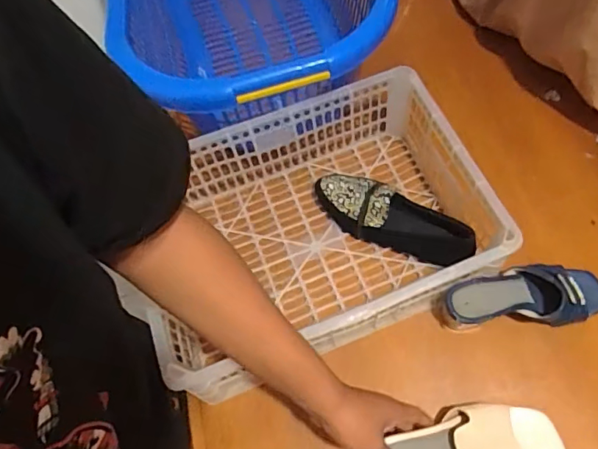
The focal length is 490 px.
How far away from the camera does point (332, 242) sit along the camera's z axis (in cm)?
73.6

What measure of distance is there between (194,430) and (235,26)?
0.741 m

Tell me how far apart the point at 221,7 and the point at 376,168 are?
49.3cm

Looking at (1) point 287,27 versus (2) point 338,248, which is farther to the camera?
(1) point 287,27

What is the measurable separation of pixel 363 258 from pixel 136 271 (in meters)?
0.375

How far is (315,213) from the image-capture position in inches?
30.04

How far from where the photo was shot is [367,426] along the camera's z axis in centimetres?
51.0

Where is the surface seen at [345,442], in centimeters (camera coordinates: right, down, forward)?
(4.9, 22.8, 50.8)

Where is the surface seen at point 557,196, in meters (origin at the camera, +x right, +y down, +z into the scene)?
(0.401, -0.043, 0.730)

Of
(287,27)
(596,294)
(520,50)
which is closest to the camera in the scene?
(596,294)

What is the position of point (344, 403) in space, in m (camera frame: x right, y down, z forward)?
(0.048, 0.185, 0.502)

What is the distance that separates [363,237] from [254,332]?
0.307 m

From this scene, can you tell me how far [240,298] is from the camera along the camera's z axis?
0.463m

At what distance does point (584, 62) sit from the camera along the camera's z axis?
2.182 feet

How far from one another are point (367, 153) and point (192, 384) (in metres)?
0.454

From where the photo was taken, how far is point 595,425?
0.589 m

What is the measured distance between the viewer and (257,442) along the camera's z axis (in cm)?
63.0

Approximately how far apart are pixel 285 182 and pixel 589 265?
0.471 m

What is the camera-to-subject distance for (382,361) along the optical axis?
2.139 ft

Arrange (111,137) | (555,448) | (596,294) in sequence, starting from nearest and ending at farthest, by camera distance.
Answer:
(111,137), (555,448), (596,294)

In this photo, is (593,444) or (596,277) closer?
(593,444)

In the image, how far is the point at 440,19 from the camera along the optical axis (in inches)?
35.55

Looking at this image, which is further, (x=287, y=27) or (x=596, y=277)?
(x=287, y=27)
